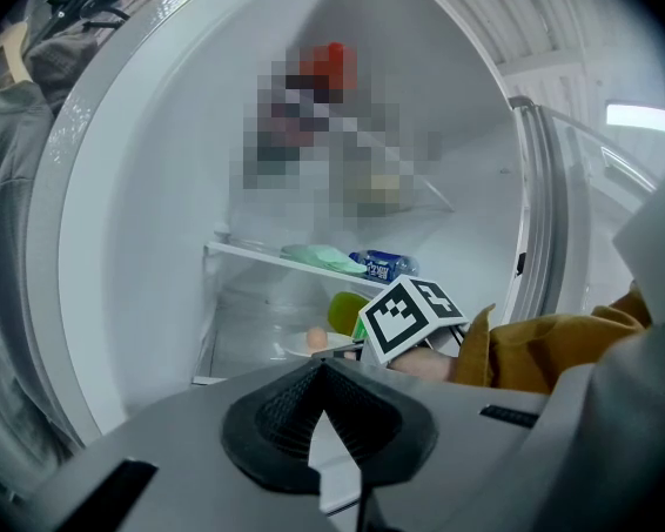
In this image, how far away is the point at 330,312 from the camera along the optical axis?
49.1 centimetres

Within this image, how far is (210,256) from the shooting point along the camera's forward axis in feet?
0.634

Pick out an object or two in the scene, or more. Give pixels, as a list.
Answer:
- plate (300, 349)

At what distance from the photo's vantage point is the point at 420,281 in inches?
7.17

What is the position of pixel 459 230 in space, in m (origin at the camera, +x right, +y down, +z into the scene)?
(0.265, -0.075, 0.325)

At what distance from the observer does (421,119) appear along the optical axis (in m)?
0.331

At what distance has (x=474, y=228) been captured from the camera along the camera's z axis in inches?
11.87

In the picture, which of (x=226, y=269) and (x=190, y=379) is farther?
(x=226, y=269)

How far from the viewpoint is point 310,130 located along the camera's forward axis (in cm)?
24.4

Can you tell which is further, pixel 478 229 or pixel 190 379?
pixel 478 229

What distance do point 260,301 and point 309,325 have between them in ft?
0.497

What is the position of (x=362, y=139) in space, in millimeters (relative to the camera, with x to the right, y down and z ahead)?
(43, -177, 218)

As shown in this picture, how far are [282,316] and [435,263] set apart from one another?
1.320ft

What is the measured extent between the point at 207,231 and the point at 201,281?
60mm

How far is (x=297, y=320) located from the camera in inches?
18.61

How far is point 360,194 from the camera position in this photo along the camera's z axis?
1.536 ft

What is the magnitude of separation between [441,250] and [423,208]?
0.121 m

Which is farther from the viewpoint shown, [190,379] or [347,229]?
[347,229]
